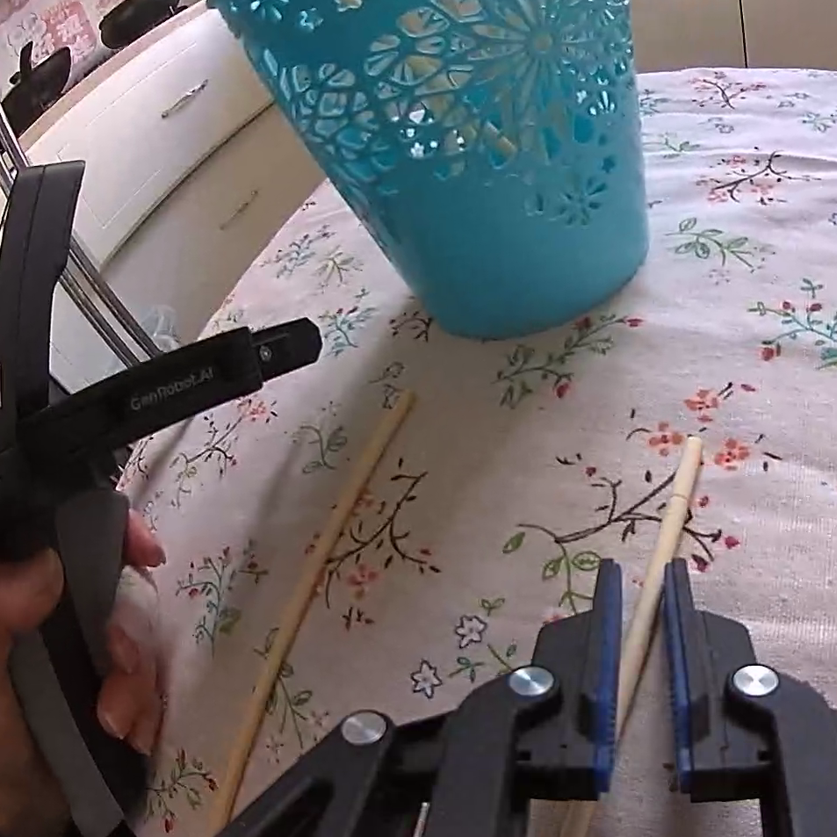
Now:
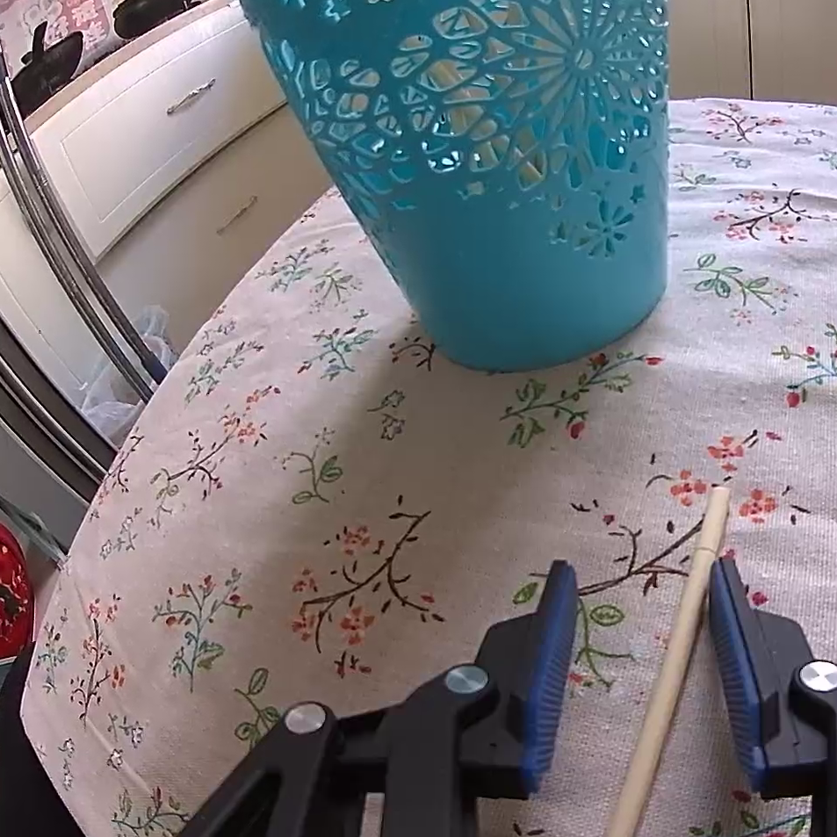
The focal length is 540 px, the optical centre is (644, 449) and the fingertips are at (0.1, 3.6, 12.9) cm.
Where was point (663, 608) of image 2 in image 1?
[639, 552]
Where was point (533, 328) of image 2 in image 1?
[519, 296]
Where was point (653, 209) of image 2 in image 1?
[627, 178]
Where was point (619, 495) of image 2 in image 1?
[601, 449]
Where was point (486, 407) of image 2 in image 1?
[479, 373]
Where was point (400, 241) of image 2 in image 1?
[388, 223]
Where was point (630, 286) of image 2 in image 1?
[609, 252]
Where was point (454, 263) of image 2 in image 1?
[439, 240]
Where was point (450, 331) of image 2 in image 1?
[443, 304]
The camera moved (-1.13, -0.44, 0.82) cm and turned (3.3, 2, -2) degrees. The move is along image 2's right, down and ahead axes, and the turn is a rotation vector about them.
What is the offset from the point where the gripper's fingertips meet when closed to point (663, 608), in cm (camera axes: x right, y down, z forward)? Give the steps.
Match in image 1: (639, 552)
Lens distortion: small
With the camera's turn undone = (639, 552) rotated by (-3.3, -2, 2) degrees = (616, 584)
Disparity in x = 616 - 663 = -47 px
Pixels from centre = 616 - 644 = -28 px
Depth = (focal length * move right - pixels from centre * move ahead) / disparity = (540 * (-1.13) - (-28) * 0.82) / (-47) = (-610.2 - (-22.96)) / (-47) = -587.24 / (-47) = 12.5 cm
Right of the camera = (x - centre x) * depth / focal length = (663 - 644) * 12.5 / 540 = 0.4 cm
Down from the camera = (y - centre y) * depth / focal length = (608 - 449) * 12.5 / 540 = 3.7 cm
Offset = (right, down, depth) - fingertips = (0.4, 3.7, 12.5) - (0.1, 3.6, 12.9) = (0.3, 0.1, -0.4) cm
Is that point where the fingertips would close? yes
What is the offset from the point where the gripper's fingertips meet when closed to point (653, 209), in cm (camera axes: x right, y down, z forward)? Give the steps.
Match in image 1: (627, 178)
Lens distortion: large, but it has little effect on this depth
With the camera's turn undone = (627, 178) rotated by (-3.3, -2, 2) degrees = (618, 215)
Disparity in x = 618 - 653 = -35 px
Pixels from centre = 618 - 644 = -26 px
Depth = (focal length * move right - pixels from centre * move ahead) / disparity = (540 * (-1.13) - (-26) * 0.82) / (-35) = (-610.2 - (-21.32)) / (-35) = -588.88 / (-35) = 16.8 cm
Right of the camera ≈ 0.3 cm
Down from the camera ≈ -8.0 cm
Offset = (right, down, depth) - fingertips = (0.3, -8.0, 16.8) - (0.1, 3.6, 12.9) = (0.2, -11.6, 3.9) cm
Is that point where the fingertips would close? no
